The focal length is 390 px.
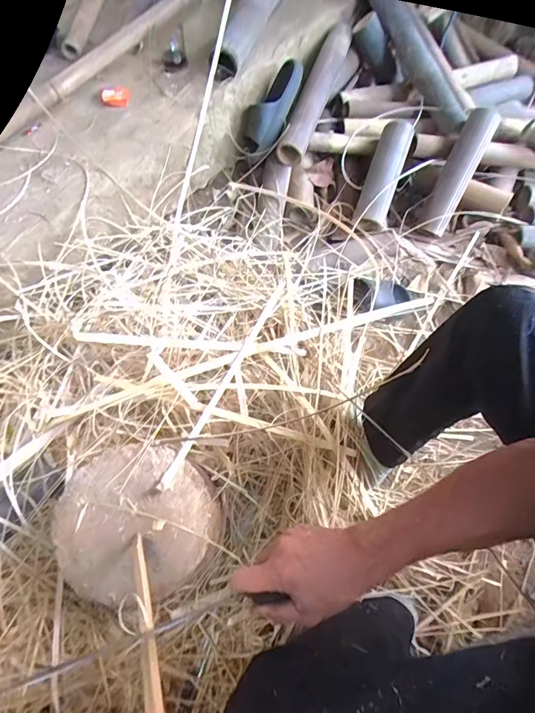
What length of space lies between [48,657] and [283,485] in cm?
49.0

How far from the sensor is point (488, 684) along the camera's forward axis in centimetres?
35.1

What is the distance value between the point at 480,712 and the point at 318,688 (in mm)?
138

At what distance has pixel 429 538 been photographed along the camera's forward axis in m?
0.378

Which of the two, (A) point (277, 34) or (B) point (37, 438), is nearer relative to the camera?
(B) point (37, 438)

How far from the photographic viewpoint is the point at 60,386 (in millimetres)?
811

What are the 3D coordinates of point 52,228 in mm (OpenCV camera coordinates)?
(-445, -265, 815)

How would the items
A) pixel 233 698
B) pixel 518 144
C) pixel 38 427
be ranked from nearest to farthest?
pixel 233 698 < pixel 38 427 < pixel 518 144

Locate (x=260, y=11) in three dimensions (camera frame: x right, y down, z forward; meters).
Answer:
(-0.018, -0.853, 0.974)

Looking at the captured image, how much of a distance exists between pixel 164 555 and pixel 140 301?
477mm

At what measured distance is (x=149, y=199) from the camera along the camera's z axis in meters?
0.954

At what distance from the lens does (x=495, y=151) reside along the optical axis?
1.111m

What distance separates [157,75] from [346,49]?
1.609ft

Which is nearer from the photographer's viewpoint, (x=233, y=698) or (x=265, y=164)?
(x=233, y=698)

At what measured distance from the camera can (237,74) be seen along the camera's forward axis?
935 millimetres

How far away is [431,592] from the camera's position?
744 millimetres

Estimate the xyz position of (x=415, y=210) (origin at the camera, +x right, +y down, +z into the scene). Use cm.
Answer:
(42.4, -41.7, 113.0)

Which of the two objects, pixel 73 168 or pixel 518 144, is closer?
pixel 73 168

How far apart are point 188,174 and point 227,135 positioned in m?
0.158

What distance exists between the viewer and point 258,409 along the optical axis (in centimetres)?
82.1

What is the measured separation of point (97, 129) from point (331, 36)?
0.631m

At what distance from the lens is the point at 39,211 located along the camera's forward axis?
81.4 cm

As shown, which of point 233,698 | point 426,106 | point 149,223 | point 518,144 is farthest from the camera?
point 518,144
